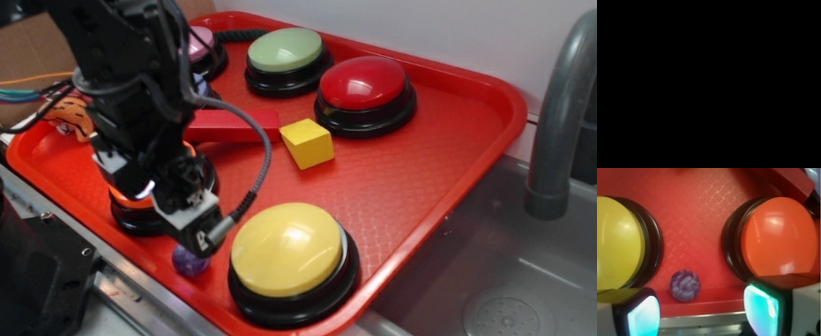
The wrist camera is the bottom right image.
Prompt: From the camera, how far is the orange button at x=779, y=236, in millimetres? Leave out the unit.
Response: 84

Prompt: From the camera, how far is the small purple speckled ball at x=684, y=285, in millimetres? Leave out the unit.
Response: 87

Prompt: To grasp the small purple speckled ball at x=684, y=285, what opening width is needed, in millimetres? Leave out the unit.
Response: 24

